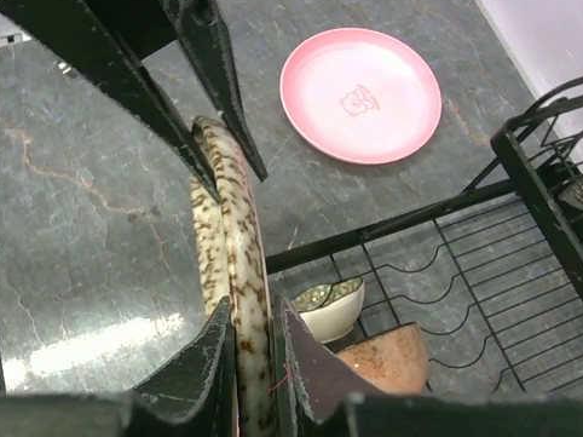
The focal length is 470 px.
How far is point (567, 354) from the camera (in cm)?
50.2
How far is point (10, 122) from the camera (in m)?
0.561
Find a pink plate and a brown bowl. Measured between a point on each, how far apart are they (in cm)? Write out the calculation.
Pink plate: at (361, 95), depth ≈ 60.0 cm
Brown bowl: at (387, 358), depth ≈ 35.6 cm
Difference across the image ≈ 27.8 cm
Depth difference = 60.0 - 35.6 = 24.4 cm
Distance = √(difference across the image² + depth difference²) = √(27.8² + 24.4²) = 37.0 cm
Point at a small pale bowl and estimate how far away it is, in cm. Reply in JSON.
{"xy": [333, 304], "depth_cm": 41.6}
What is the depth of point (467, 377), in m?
0.480
